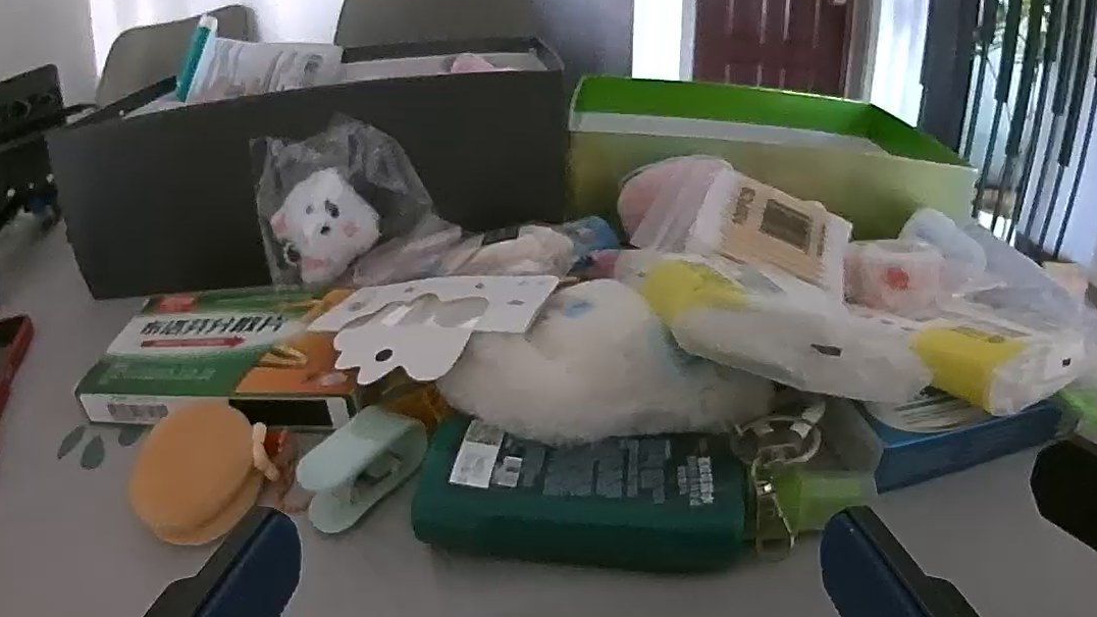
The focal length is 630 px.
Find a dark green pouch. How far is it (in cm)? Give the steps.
Pixel: (586, 484)
Edges: (417, 483), (750, 509)
Span in pixels = √((750 - 417)² + (509 - 483)²) = 334 px
Real span ≈ 9.5 cm
Depth = focal length · real span / span in pixels = 630 · 9.5 / 334 = 17.9 cm
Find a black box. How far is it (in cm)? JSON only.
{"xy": [483, 151], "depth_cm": 30.8}
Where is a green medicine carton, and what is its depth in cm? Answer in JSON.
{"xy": [212, 362], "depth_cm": 23.0}
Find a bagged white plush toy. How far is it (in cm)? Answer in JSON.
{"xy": [321, 227], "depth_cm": 28.0}
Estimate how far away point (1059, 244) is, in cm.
192.0
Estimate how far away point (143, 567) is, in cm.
16.2
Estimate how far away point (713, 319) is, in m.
0.170
